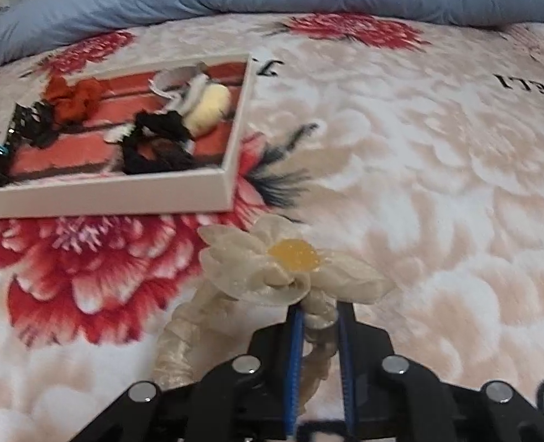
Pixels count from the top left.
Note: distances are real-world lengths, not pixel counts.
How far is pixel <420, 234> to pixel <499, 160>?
134 mm
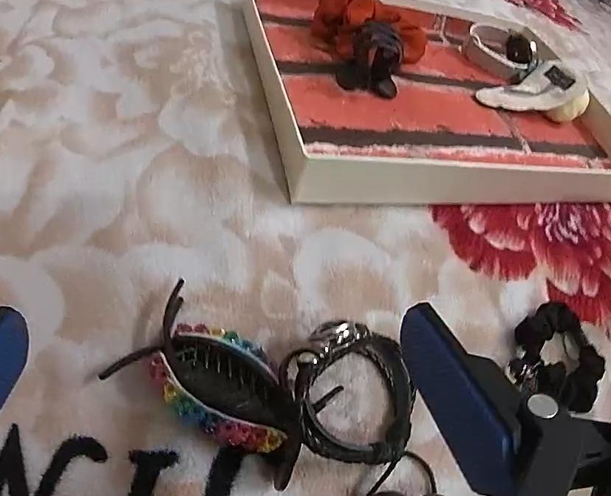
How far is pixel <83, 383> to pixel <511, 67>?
421 mm
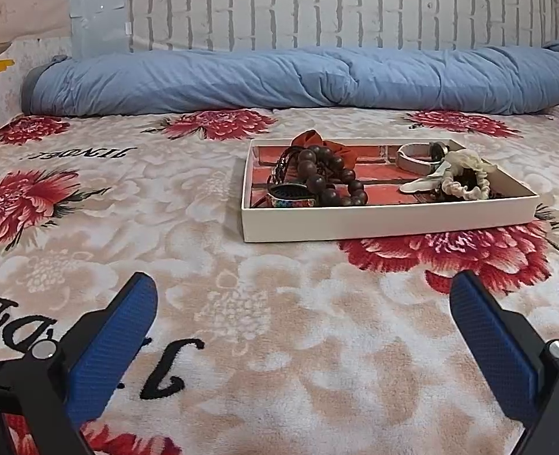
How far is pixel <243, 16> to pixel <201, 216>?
1076 mm
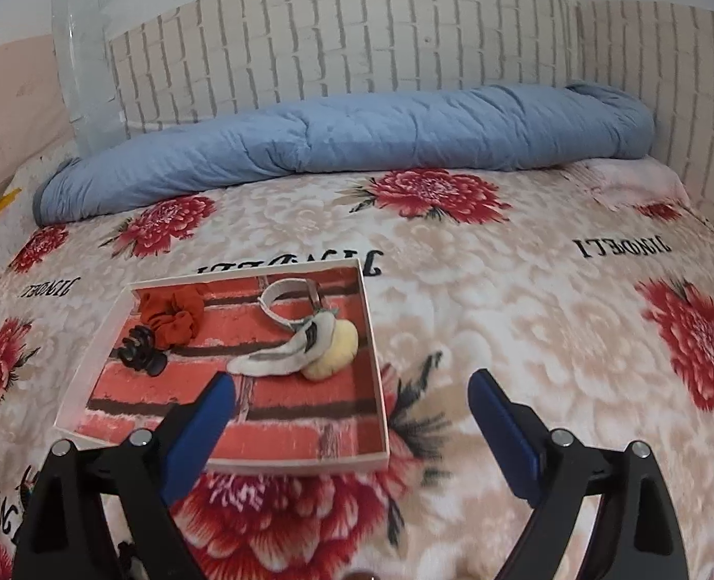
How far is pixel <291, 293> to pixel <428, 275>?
169 mm
